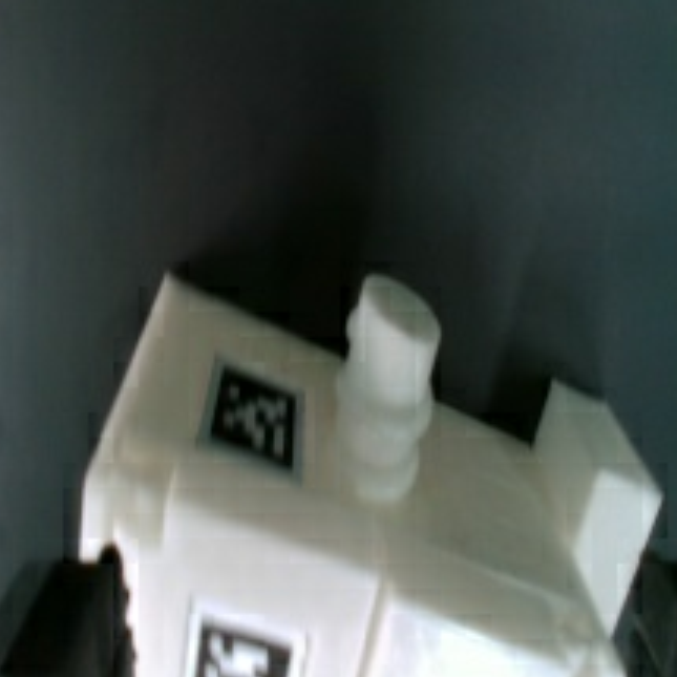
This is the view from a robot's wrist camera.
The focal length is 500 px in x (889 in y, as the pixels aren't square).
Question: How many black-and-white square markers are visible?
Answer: Two

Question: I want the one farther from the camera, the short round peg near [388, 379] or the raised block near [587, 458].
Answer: Of the pair the short round peg near [388, 379] and the raised block near [587, 458], the one farther out is the raised block.

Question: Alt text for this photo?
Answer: A white object with square printed markers and a rounded peg sits against a dark surface.

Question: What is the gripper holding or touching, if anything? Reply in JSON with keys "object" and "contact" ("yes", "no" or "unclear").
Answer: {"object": "white object with square markers", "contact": "unclear"}

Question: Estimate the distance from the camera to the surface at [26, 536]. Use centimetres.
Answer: The camera sees the surface at [26, 536] at a depth of 16.5 centimeters.

